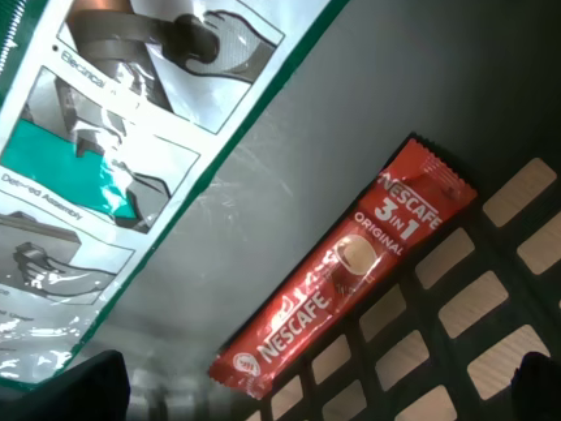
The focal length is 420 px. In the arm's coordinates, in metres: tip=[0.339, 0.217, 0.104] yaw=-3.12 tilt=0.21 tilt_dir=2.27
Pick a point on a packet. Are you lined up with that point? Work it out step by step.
Packet: pixel (415, 194)
Going straight down, the gripper lands at: (285, 187)
Offset right in the image ≈ 0.050 m
Offset up in the image ≈ -0.002 m
Image right, in the arm's axes = (cos(yaw), sin(yaw)) = (cos(-3.12), sin(-3.12)) = (-1.000, -0.022)
Image up, in the arm's axes = (-sin(yaw), cos(yaw)) = (0.022, -1.000)
Move = offset right · image right + offset up · image up = 0.050 · (-1.000, -0.022) + (-0.002) · (0.022, -1.000) = (-0.050, 0.001) m
New position = tip + move = (0.339, 0.217) + (-0.050, 0.001) = (0.289, 0.218) m
Distance to move = √((-0.050)² + 0.001²) = 0.050 m
Lined up (within 0.02 m)? 0.050 ≥ 0.02, so no
